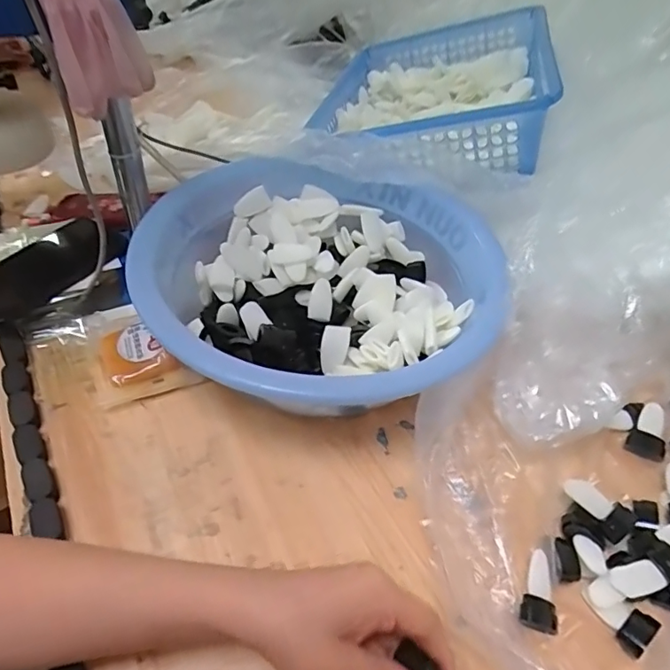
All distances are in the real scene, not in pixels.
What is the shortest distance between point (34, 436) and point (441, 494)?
1.124 ft

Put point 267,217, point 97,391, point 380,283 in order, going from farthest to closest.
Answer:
point 267,217 > point 380,283 > point 97,391

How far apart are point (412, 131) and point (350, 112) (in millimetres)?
210

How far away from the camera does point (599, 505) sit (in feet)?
1.344

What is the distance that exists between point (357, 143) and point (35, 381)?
41.3 centimetres

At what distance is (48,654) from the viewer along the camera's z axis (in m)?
0.281

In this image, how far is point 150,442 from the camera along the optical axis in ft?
1.455

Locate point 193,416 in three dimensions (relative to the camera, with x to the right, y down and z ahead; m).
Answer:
(-0.131, 0.075, 0.467)

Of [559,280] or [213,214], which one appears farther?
[213,214]

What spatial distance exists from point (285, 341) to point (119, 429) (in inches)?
6.64

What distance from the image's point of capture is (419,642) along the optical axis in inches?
11.17

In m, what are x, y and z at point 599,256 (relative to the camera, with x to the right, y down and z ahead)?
(0.277, -0.082, 0.529)

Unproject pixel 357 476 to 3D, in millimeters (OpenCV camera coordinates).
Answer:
(20, 123, 439)

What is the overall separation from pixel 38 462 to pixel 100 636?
0.179 m

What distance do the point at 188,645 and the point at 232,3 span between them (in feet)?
3.814

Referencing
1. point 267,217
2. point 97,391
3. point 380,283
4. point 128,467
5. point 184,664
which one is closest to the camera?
point 184,664

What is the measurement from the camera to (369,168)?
1.930 feet

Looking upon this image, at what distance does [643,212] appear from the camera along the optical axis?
54.8 cm

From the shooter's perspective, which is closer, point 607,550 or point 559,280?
point 607,550

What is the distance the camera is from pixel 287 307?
1.804 ft

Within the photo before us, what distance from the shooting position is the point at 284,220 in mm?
597

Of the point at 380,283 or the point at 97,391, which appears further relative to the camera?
the point at 380,283

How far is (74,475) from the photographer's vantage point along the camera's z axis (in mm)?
425
